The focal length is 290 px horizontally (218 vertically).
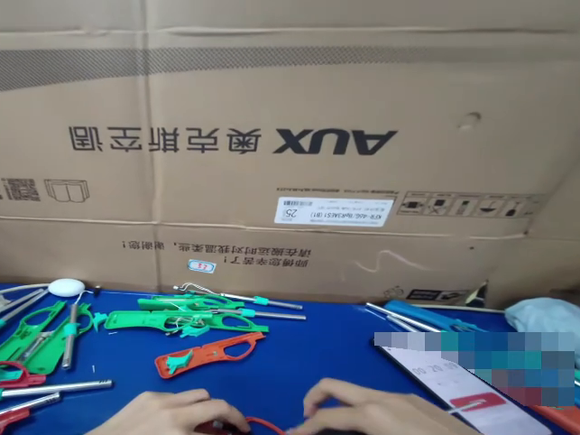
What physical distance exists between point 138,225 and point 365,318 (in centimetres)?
39.4

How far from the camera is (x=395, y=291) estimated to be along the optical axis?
21.06 inches

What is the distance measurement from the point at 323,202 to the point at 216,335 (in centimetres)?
27.6

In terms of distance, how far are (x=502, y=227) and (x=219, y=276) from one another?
404 millimetres

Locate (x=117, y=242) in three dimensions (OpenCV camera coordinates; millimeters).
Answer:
(-258, 45, 389)

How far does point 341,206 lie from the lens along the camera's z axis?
0.429 m

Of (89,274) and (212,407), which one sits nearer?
(212,407)

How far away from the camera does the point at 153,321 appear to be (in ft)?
1.143

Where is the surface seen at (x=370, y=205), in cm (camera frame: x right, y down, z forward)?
(9.6, -1.7, 43.6)

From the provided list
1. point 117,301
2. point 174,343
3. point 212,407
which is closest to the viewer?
point 212,407

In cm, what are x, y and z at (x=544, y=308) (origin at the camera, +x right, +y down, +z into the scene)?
(35.4, 18.4, 53.7)

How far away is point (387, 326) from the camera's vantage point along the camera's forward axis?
467 mm

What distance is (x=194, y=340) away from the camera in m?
0.335

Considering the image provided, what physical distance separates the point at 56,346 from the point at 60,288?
15.0 centimetres

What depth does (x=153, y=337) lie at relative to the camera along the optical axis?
0.327 m

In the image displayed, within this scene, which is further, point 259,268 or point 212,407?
point 259,268

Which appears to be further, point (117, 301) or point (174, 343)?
point (117, 301)

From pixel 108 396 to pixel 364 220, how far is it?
0.421 m

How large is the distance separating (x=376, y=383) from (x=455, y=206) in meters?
0.306

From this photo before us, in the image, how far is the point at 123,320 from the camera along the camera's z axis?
0.340 m

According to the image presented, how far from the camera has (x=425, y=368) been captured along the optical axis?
1.250ft

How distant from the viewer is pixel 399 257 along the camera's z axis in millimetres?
495

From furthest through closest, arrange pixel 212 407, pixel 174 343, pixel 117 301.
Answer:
pixel 117 301, pixel 174 343, pixel 212 407
